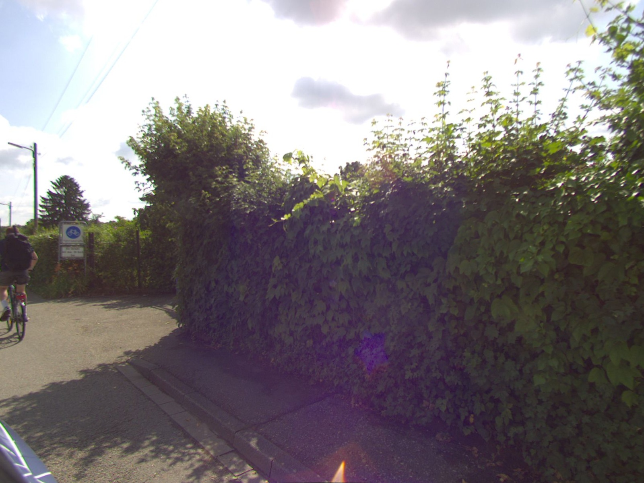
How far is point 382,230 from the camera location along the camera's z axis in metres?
3.19

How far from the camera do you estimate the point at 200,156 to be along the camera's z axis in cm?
554

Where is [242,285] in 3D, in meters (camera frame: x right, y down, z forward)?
(-0.98, 0.53, 5.00)

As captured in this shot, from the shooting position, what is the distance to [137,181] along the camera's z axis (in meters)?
5.89

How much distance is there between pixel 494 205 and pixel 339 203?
1.61m

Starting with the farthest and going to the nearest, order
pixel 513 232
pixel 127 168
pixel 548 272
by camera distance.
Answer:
pixel 127 168, pixel 513 232, pixel 548 272

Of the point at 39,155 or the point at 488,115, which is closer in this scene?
the point at 488,115

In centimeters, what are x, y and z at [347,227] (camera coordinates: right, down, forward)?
(22, -12, 356)

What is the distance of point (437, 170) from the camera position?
2825 mm

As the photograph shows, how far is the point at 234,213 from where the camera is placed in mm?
4932

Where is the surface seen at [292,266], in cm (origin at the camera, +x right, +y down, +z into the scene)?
(-30, 25, 412)

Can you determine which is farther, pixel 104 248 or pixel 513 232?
pixel 104 248

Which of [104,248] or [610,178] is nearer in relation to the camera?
[610,178]

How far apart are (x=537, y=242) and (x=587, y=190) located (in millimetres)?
380

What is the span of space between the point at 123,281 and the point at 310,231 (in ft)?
32.2

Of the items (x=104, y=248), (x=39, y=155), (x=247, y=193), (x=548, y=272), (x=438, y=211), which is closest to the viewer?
(x=548, y=272)

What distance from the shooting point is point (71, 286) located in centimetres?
1207

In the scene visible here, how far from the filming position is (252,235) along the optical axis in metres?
4.55

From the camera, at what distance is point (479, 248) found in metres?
2.57

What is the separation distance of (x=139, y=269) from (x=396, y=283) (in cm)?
1030

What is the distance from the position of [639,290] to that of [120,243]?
12765 mm

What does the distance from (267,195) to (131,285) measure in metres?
9.14

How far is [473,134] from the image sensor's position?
8.57ft
